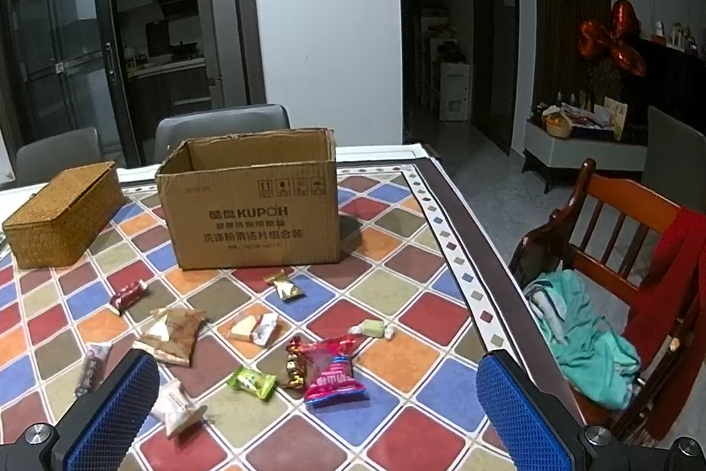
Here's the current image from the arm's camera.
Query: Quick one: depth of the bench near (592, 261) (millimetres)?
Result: The bench near (592, 261) appears at a camera distance of 636 millimetres.
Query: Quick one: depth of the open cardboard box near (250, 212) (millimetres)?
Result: The open cardboard box near (250, 212) appears at a camera distance of 487 millimetres.
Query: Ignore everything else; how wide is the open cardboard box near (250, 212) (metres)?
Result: For the open cardboard box near (250, 212), the width is 0.230 metres.
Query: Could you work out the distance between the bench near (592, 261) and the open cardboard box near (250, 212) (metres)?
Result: The open cardboard box near (250, 212) lies at a distance from the bench near (592, 261) of about 0.660 metres.
